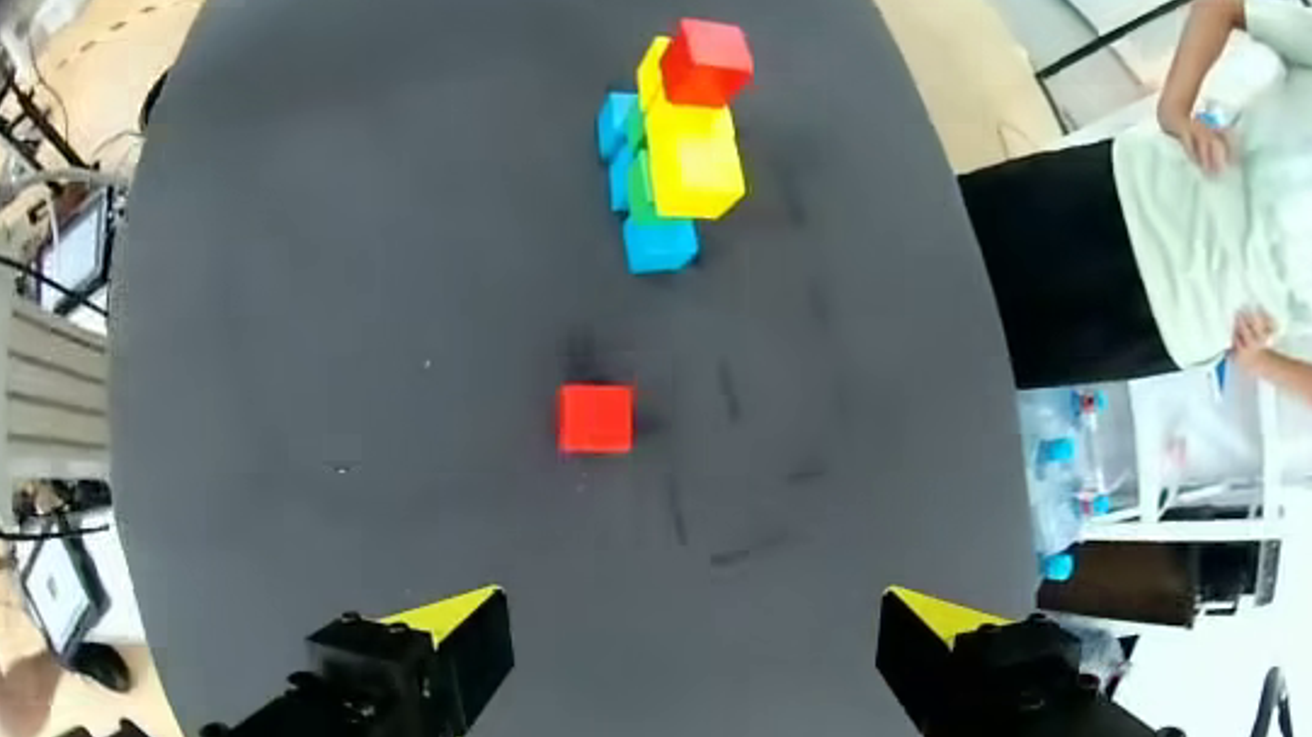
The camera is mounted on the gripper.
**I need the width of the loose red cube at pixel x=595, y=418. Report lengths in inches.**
About 1.4 inches

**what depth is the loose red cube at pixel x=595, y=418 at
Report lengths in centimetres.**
About 23.0 centimetres

